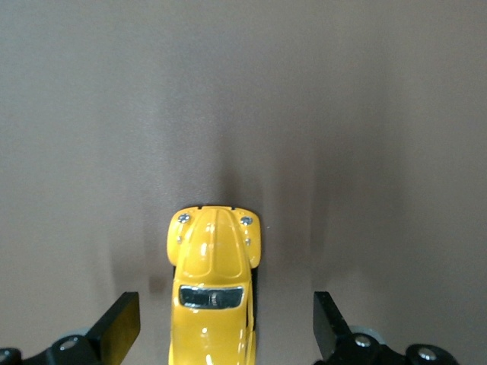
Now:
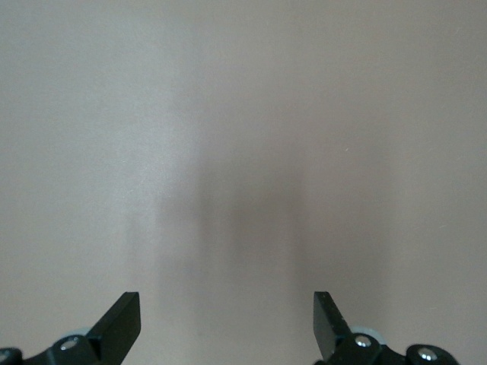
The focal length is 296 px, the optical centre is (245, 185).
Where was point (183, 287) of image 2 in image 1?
out of view
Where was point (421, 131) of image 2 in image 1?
out of view
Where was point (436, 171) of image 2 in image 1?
out of view
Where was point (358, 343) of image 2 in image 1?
on the gripper
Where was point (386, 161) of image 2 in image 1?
out of view
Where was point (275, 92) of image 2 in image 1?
[296, 347]
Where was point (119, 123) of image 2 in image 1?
out of view
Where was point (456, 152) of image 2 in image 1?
out of view
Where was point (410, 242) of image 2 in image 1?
out of view
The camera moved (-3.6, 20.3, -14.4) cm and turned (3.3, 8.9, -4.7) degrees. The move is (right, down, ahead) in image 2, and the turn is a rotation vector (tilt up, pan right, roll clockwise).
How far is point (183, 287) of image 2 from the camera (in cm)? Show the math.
Same point in image 1: out of view, so can't triangulate
Estimated depth ≈ 30.2 cm
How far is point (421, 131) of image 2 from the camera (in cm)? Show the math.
Same point in image 1: out of view, so can't triangulate
Estimated depth ≈ 34.1 cm
